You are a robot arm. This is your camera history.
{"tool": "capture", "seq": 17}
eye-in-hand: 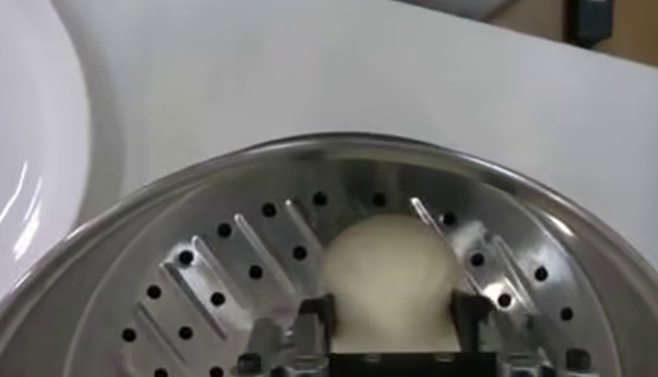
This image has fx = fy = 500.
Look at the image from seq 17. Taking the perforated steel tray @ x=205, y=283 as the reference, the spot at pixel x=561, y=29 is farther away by 822 millimetres.
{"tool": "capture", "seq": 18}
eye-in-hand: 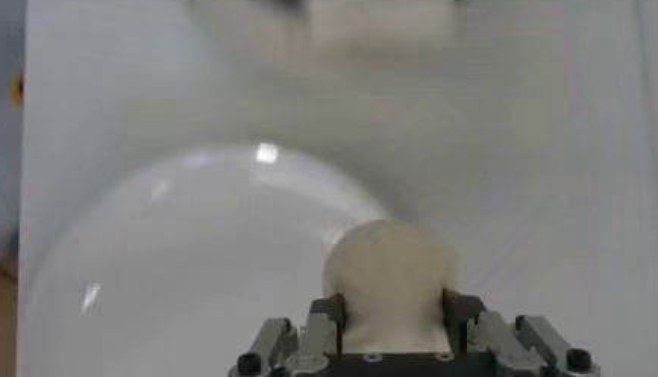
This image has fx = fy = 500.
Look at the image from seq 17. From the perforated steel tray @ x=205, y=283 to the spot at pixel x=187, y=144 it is 166 millimetres.
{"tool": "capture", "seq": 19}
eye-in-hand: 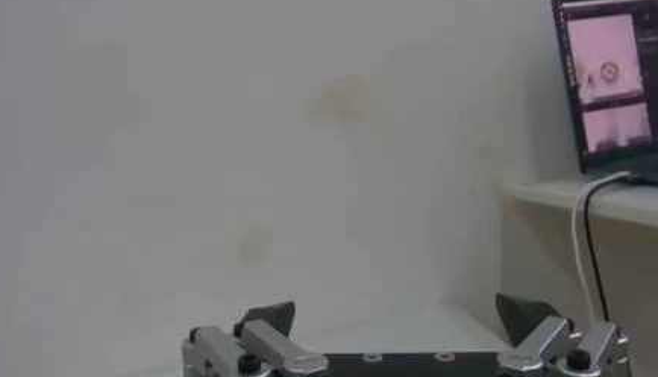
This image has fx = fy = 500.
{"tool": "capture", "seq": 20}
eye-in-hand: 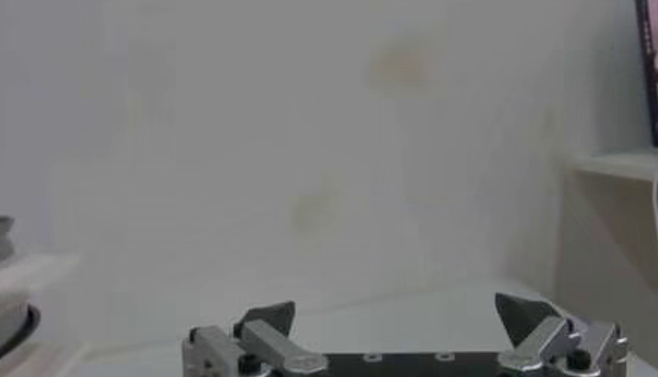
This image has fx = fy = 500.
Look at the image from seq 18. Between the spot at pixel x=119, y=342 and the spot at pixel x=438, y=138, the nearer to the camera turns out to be the spot at pixel x=119, y=342.
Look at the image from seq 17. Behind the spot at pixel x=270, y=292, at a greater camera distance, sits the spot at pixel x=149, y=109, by 138 millimetres.
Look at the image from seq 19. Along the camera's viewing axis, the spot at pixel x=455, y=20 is 739 millimetres out.
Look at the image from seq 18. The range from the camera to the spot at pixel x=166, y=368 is 408 millimetres.
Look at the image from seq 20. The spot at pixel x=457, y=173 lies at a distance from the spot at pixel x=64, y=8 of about 547 millimetres.
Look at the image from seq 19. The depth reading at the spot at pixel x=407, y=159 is 740 millimetres.
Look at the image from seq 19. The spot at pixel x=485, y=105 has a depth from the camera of 754 millimetres.
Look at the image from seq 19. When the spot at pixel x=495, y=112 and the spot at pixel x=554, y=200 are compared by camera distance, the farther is the spot at pixel x=495, y=112.
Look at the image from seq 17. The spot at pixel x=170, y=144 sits 386 millimetres from the camera.
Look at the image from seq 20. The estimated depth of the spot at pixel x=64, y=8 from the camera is 633 millimetres.
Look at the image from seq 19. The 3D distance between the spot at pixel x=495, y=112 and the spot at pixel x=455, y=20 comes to 152 millimetres.
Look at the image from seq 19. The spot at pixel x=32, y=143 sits 669 millimetres from the camera.
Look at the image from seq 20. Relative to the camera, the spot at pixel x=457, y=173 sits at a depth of 712 millimetres.
